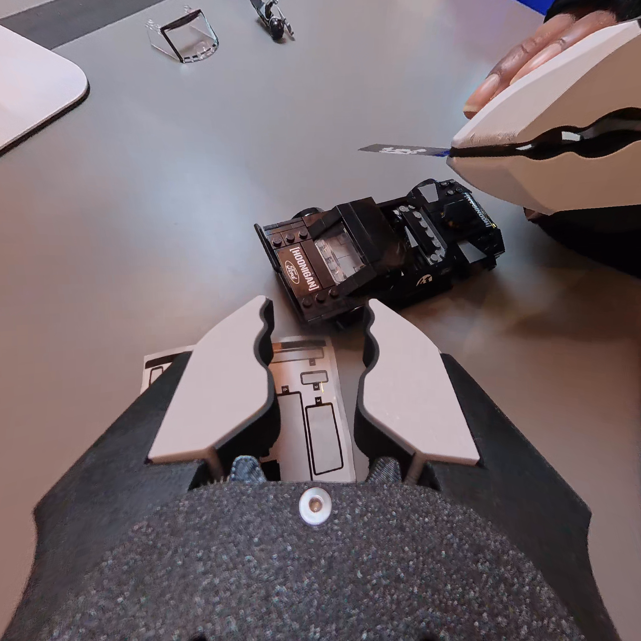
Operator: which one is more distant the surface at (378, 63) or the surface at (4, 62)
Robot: The surface at (378, 63).
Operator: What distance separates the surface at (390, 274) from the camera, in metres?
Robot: 0.145 m.
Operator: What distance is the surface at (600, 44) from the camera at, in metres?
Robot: 0.088 m.
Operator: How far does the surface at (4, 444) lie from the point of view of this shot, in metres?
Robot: 0.120 m.
